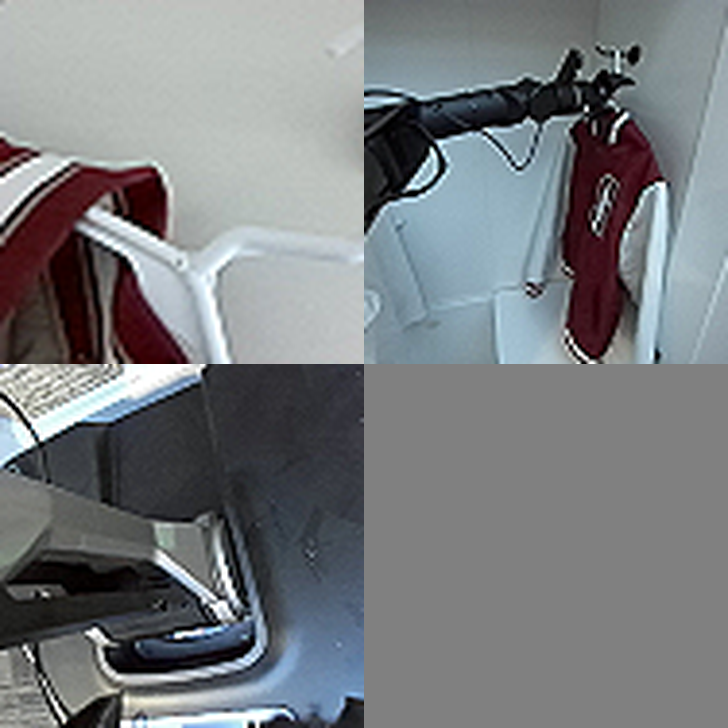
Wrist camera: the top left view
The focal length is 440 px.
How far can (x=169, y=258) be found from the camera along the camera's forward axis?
141 millimetres

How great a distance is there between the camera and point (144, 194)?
0.618 feet

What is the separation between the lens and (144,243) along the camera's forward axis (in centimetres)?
14.4

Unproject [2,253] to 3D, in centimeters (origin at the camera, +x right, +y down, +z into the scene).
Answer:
(-5.9, 2.4, 15.2)

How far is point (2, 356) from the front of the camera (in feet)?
0.585

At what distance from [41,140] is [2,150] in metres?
0.080

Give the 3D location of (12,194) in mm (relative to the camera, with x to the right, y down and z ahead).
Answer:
(-58, 5, 160)

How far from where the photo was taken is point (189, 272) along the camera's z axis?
0.138 metres

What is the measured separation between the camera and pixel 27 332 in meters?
0.179

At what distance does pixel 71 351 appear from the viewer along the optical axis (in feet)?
0.563

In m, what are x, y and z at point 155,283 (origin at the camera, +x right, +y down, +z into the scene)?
(-0.008, 0.033, 0.143)

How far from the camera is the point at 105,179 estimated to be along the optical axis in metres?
0.165

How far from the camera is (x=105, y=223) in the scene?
0.150 m

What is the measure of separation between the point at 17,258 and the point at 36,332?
0.045 meters
